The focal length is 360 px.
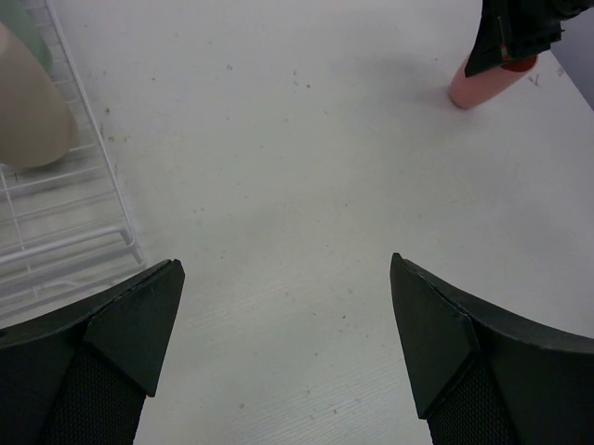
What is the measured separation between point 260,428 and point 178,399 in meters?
0.08

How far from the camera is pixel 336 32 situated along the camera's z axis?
55.5cm

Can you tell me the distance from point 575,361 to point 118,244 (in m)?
0.38

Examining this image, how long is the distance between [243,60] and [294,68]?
71mm

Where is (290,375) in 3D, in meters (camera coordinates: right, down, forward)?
(-0.006, 0.150, 0.351)

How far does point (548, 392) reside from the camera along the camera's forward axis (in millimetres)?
50

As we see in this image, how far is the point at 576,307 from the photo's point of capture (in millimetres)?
469

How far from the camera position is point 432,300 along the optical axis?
4.03 inches

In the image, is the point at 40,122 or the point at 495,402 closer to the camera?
the point at 495,402

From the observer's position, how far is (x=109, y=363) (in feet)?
0.32

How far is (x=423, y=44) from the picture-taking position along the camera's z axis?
1.960 feet

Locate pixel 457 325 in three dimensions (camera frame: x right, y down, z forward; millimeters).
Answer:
(39, 25, 86)

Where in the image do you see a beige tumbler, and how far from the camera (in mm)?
[33,112], 279 mm

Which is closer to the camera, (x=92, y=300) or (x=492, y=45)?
(x=92, y=300)

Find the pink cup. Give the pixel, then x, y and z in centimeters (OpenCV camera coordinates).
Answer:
(478,84), at (25.7, -19.7, 50.8)

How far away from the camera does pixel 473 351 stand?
0.08 m

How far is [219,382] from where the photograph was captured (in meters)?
0.33

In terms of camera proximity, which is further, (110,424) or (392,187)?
(392,187)

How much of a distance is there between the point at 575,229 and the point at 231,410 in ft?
1.75
